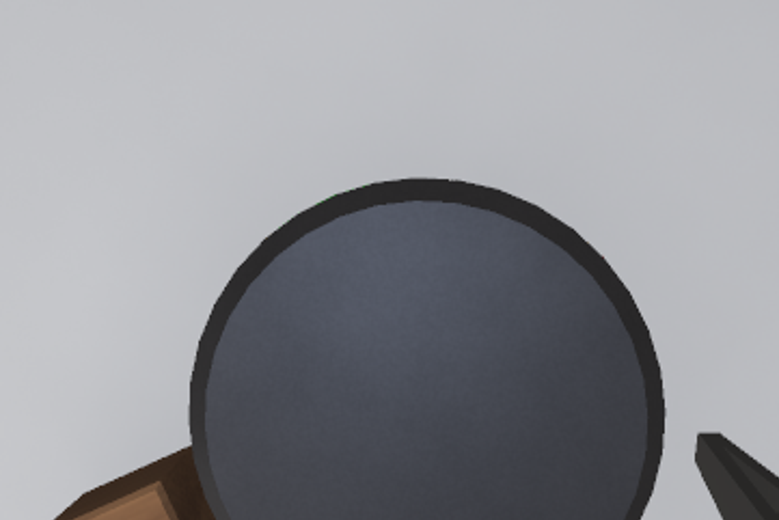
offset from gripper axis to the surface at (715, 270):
3.0 inches to the right, 0.0 inches up.
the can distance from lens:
6.0 inches.
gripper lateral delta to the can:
0.6 inches to the right.
